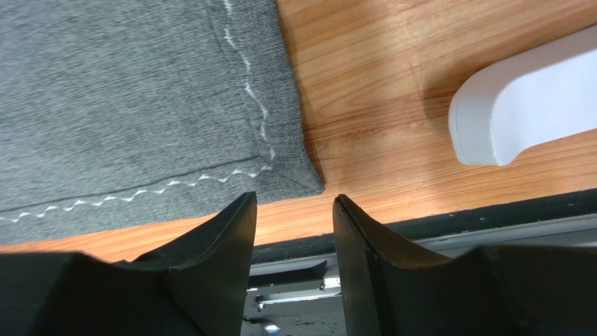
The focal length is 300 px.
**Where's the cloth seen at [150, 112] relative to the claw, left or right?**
Pretty sure it's left.

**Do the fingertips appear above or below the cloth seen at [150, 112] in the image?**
The fingertips appear below the cloth seen at [150, 112] in the image.

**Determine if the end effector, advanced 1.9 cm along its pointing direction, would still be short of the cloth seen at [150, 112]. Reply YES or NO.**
YES

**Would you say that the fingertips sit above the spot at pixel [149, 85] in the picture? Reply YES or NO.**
NO.

